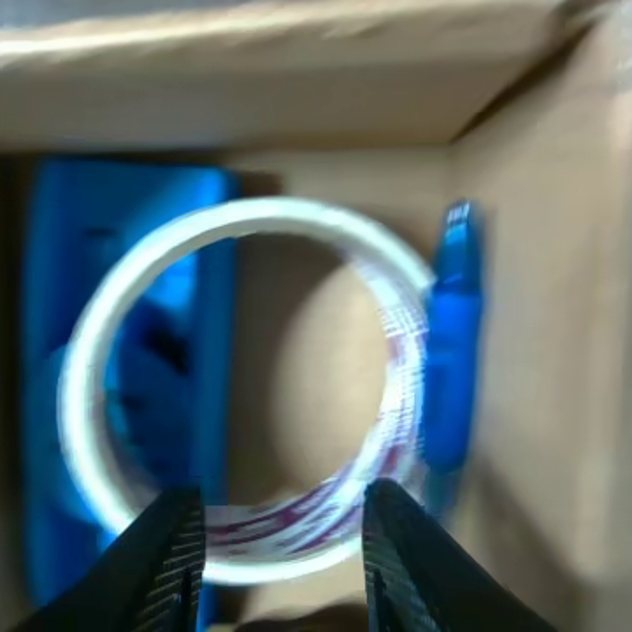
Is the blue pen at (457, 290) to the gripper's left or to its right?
Right
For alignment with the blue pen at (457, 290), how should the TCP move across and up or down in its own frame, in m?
Right 0.034 m, up 0.030 m
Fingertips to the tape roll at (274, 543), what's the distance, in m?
0.051 m
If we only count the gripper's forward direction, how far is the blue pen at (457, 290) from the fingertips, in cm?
2.9 cm
